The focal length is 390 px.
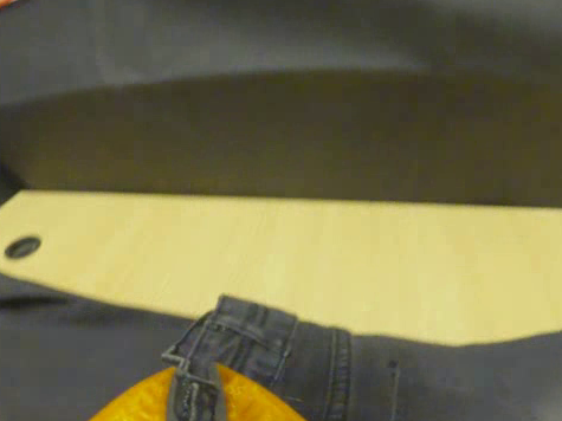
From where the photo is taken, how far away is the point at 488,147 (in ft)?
1.188

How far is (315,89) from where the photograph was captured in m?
0.353

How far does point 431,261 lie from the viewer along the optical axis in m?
0.345

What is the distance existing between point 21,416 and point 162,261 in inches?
8.72

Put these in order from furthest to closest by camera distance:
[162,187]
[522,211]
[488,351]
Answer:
[162,187] → [522,211] → [488,351]

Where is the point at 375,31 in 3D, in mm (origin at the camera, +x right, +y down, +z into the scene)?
(95, -182, 309)

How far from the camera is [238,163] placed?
1.408ft

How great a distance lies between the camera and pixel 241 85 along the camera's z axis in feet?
1.181

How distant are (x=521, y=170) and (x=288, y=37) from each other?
296mm

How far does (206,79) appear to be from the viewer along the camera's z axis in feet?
1.179

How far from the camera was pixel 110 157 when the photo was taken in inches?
17.51

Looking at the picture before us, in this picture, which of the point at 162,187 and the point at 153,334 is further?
the point at 162,187

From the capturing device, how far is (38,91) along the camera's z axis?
0.367m

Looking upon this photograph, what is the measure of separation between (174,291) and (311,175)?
20.6 centimetres

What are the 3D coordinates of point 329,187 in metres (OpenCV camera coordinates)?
(0.056, -0.029, 0.434)

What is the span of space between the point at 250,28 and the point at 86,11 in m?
0.180

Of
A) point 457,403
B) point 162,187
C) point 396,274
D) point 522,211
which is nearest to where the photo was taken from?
point 457,403

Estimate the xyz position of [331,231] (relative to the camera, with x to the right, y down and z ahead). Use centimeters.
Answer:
(5.4, 2.4, 39.9)

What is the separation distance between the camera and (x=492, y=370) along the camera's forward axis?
0.227 meters

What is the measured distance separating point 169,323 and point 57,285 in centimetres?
15.6

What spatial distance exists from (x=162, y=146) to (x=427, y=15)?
32.9cm

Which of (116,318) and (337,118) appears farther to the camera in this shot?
(337,118)

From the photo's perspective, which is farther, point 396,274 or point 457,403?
point 396,274
